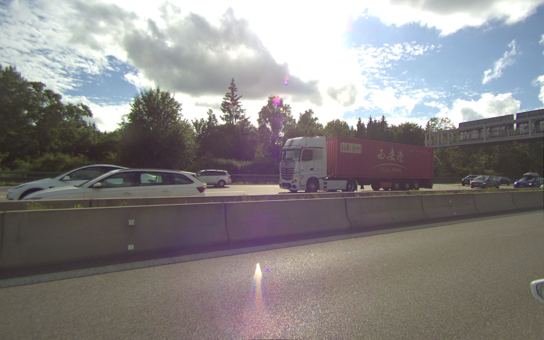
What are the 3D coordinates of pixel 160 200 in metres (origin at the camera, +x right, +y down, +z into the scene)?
(-2.60, 0.62, 6.40)

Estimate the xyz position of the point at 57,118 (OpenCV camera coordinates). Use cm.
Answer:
(-2981, -714, 3838)

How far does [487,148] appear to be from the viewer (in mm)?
74487

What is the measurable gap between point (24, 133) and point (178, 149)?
21728mm

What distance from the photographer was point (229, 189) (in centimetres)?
891

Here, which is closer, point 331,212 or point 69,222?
point 69,222

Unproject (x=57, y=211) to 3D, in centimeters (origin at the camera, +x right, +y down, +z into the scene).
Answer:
(-349, 61, 451)

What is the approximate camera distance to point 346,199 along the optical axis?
7.78 m

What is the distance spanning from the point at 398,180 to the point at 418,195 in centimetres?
1602

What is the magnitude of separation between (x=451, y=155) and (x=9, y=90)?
8512 centimetres

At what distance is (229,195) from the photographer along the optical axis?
7.21 m

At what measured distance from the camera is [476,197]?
1147 centimetres

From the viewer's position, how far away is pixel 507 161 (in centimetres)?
6873

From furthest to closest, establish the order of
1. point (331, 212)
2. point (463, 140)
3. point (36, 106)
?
1. point (463, 140)
2. point (36, 106)
3. point (331, 212)

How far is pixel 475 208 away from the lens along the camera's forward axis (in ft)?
36.4

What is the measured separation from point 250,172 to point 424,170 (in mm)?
20421

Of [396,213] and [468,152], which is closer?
[396,213]

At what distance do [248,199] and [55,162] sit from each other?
2917cm

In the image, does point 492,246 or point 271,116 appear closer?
point 492,246

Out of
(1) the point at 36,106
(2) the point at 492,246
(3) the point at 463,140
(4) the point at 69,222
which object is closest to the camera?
(4) the point at 69,222

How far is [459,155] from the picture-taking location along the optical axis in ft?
227

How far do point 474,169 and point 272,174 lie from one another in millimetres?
51994

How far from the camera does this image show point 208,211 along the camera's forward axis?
5787mm
